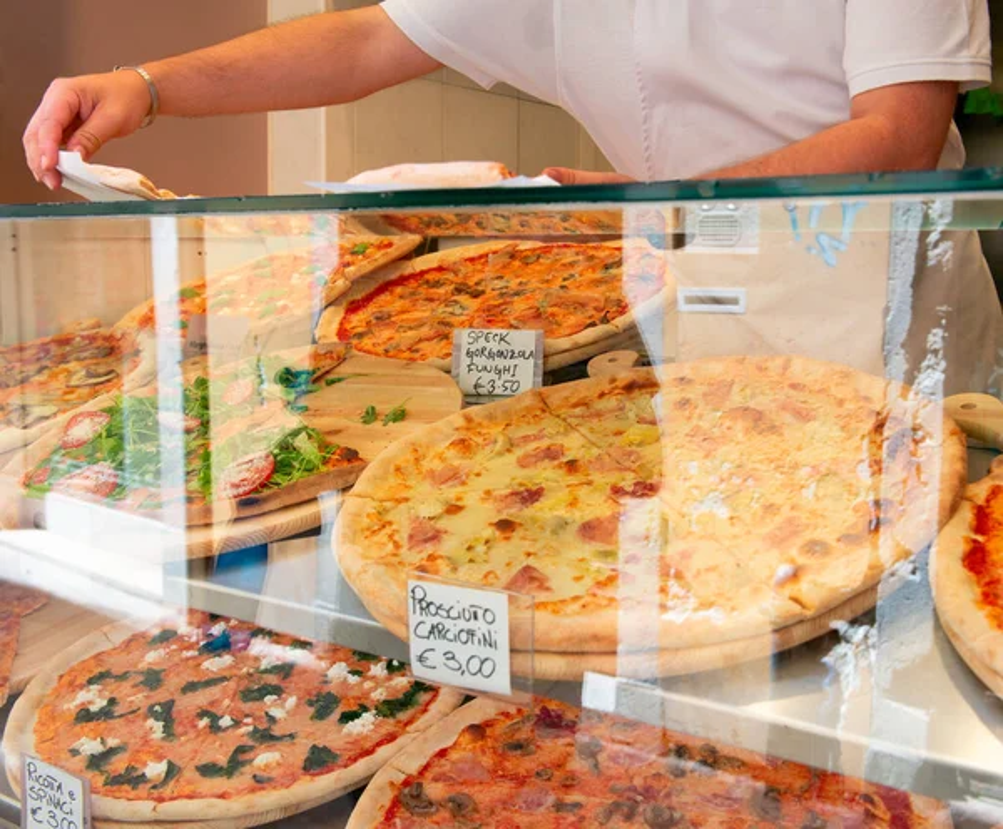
How much distance separates the camera from the pizza at [659, 502]? (Unit: m) Return JSON.
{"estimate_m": 1.15}
camera to the handwritten price tag at [458, 637] distance pls
(Unit: m) Return JSON.
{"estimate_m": 1.11}
Depth check: is the gold bracelet at [152, 94] in front of the pizza with arugula at [203, 438] from the camera's point of view? Return JSON.
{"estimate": false}
From the camera's point of view, is the spot at [667, 55] or the spot at [664, 209] farther away? Return JSON.
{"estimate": "spot at [667, 55]"}
